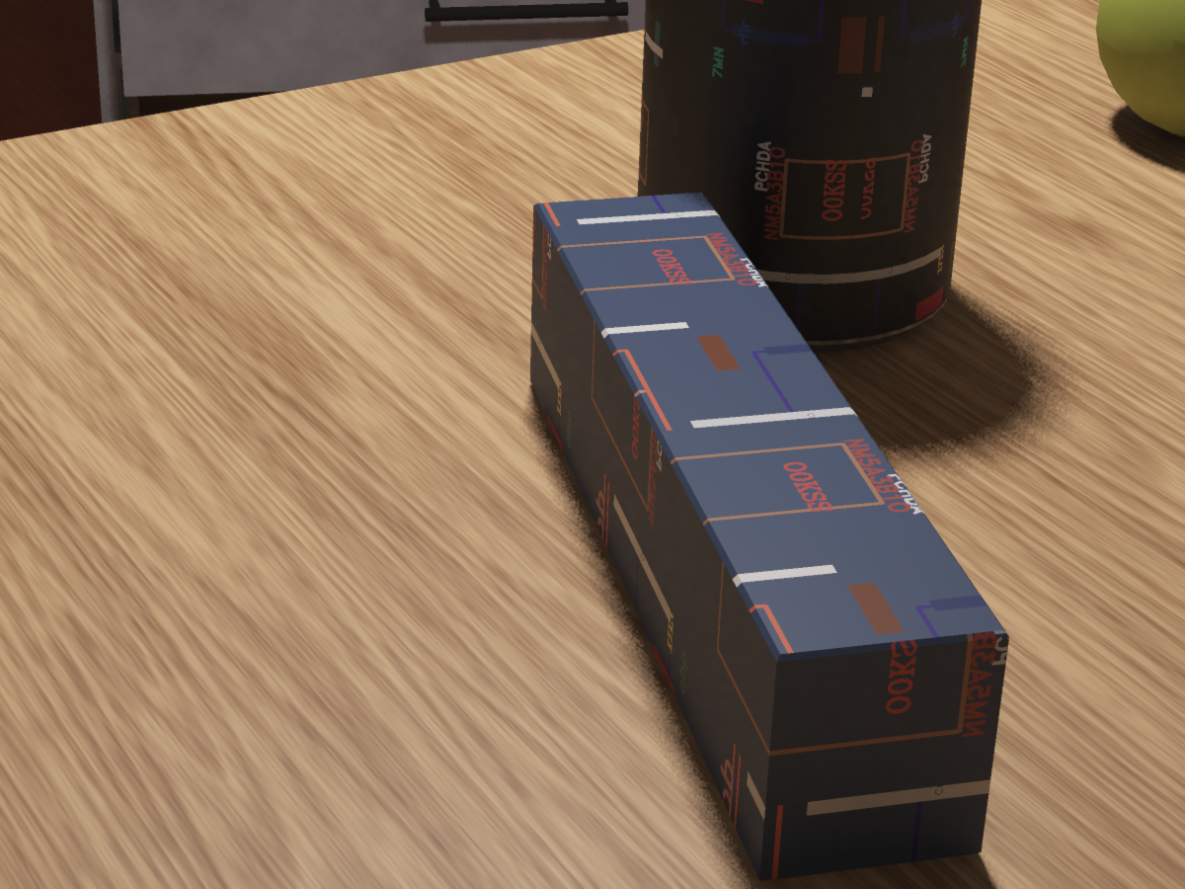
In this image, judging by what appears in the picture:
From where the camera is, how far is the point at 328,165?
0.640 m

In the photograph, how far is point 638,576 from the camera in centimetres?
45.1

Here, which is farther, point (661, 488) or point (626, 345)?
point (626, 345)

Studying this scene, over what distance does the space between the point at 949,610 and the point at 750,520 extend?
39mm

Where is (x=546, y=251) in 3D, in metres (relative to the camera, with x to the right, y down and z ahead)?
(-0.009, -0.040, 0.506)

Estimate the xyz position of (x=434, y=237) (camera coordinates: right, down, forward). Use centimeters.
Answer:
(-3.9, -5.1, 60.2)

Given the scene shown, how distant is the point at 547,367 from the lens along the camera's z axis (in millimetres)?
515

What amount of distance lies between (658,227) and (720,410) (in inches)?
3.14

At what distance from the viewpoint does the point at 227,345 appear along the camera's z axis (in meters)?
0.548

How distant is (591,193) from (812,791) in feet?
0.909

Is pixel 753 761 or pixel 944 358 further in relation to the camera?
pixel 944 358

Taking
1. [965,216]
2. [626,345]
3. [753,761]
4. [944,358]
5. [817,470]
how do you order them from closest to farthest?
[753,761]
[817,470]
[626,345]
[944,358]
[965,216]

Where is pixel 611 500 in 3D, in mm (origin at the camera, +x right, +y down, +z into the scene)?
(4, 11, 467)

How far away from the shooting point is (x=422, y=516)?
19.08 inches

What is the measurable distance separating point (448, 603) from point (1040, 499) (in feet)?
0.411

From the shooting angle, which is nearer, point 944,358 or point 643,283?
point 643,283

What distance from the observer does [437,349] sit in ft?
1.801

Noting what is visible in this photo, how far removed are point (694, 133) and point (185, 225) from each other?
0.463 feet

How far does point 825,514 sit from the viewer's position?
1.328ft

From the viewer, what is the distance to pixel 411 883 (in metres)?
0.386

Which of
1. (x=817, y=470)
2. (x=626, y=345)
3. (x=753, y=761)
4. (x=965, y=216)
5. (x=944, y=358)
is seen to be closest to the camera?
(x=753, y=761)

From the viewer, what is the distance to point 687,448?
423 mm

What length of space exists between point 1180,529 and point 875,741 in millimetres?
135
